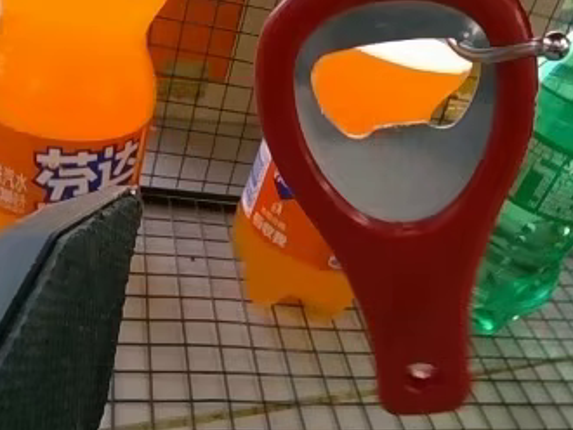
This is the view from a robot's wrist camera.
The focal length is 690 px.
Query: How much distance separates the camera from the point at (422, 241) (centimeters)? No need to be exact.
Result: 12
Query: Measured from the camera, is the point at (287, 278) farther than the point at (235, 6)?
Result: No.
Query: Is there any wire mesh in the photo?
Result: Yes, a wire grid runs behind and beneath the items.
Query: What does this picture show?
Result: It shows a red bottle opener hanging on a hook in front of orange and green drink bottles on a wire grid, with a dark gripper finger at the left.
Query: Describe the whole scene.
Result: A red bottle opener with a metal inner plate hangs from a metal hook in the foreground. Behind it are bottles of orange drink and a green bottle, set against a dark wire grid. A dark gripper finger reaches in from the lower left.
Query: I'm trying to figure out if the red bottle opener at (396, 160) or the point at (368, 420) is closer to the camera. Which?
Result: red bottle opener at (396, 160)
